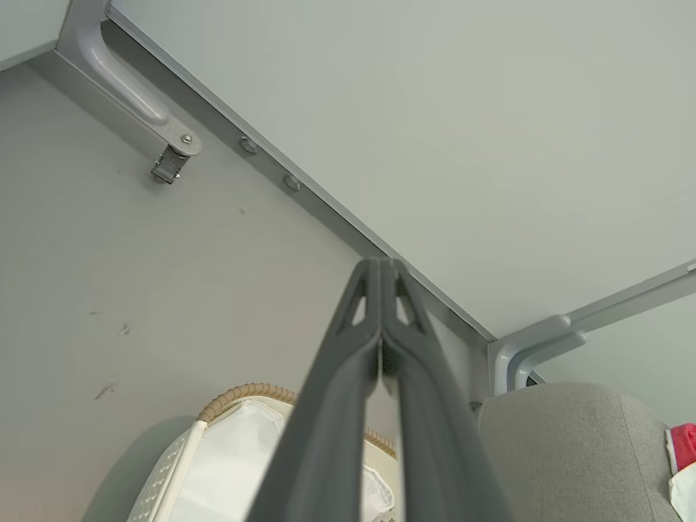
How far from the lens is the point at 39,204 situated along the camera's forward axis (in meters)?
0.499

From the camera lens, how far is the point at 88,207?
0.537 metres

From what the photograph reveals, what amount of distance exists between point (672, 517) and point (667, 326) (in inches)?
18.02

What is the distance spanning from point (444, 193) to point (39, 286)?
1.871ft

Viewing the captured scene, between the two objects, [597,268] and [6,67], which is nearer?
[6,67]

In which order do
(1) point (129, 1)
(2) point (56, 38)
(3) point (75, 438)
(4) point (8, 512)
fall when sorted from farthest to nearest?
1. (1) point (129, 1)
2. (2) point (56, 38)
3. (3) point (75, 438)
4. (4) point (8, 512)

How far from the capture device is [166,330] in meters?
0.532

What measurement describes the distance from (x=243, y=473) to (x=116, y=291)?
10.29 inches

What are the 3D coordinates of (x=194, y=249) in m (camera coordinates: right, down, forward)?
(-0.220, -0.017, 0.611)

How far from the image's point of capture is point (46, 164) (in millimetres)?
525

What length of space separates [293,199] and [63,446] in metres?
0.520

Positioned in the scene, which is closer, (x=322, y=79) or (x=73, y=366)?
(x=73, y=366)

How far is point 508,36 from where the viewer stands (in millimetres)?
515

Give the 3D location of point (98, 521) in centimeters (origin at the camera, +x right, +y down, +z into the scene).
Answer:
(-23.9, 25.1, 40.5)

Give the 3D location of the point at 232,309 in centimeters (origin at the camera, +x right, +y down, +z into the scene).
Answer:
(-16.4, 6.8, 60.7)

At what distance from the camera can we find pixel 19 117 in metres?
0.526

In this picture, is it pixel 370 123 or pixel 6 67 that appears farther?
pixel 370 123

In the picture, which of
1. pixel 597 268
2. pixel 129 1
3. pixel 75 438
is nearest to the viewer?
pixel 75 438

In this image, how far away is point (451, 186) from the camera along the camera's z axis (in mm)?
682

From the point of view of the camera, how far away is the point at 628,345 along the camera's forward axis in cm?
84.5

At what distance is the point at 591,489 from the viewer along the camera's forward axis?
487 millimetres

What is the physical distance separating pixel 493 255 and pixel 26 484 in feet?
2.338

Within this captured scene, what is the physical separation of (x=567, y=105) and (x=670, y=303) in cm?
47.2
